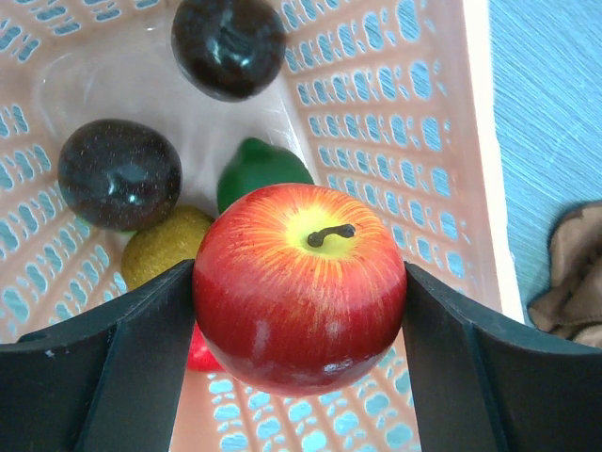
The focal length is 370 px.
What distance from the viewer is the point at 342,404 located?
0.747ft

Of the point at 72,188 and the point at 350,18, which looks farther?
the point at 72,188

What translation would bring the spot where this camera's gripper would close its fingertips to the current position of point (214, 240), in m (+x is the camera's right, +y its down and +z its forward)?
(-0.026, -0.013, -0.030)

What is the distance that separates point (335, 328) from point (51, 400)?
67 mm

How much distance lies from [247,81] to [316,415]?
0.20 metres

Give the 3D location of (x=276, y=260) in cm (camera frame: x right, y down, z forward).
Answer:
(-0.8, 1.0, 10.9)

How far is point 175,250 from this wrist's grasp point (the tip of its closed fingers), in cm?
10.6

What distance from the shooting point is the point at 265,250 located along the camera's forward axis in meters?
0.11

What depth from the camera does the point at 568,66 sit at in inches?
13.62

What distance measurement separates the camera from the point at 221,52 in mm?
194

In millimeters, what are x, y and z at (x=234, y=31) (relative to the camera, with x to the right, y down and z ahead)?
(-35, -103, 192)

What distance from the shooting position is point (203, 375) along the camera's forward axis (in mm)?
259

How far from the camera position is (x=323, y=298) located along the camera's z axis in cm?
10.5

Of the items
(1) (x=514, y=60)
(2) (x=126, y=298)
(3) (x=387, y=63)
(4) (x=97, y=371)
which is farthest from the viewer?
(1) (x=514, y=60)

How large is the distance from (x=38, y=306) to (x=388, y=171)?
0.575 ft

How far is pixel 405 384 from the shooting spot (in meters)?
0.22

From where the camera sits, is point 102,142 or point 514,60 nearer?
point 102,142

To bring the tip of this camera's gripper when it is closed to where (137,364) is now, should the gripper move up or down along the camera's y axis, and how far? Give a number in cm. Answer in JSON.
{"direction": "down", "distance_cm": 1.7}

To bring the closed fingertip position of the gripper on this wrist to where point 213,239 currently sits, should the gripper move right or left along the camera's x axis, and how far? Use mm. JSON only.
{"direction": "left", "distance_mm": 27}

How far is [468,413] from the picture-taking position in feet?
0.27

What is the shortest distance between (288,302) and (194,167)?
7.14 inches

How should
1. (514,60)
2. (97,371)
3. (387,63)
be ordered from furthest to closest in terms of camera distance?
1. (514,60)
2. (387,63)
3. (97,371)

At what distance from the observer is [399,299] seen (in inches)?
4.65

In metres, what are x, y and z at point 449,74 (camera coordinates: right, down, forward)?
(0.054, -0.055, 0.133)

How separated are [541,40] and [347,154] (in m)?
0.24

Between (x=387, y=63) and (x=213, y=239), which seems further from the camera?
(x=387, y=63)
